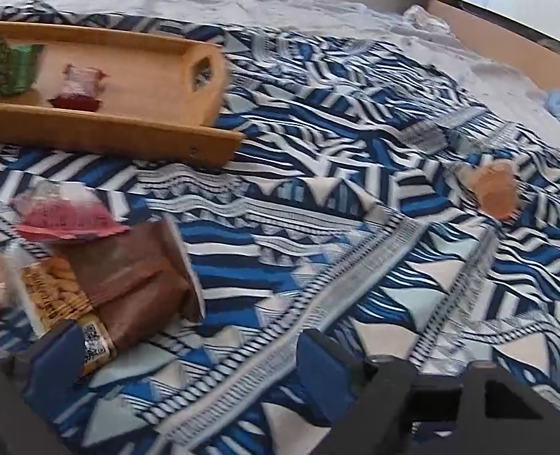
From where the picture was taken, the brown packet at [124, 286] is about 17.0cm away.
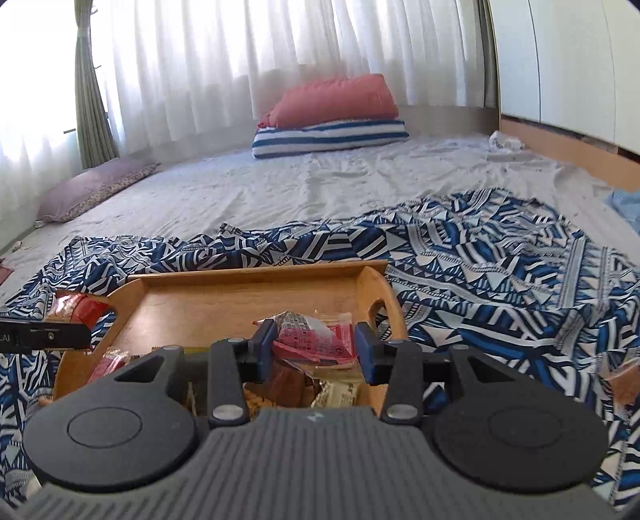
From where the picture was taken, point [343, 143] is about 112.9cm away.
